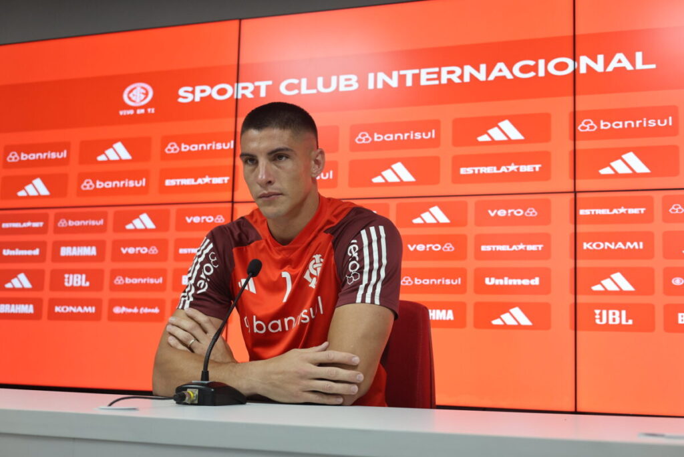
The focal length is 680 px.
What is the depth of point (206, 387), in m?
1.061
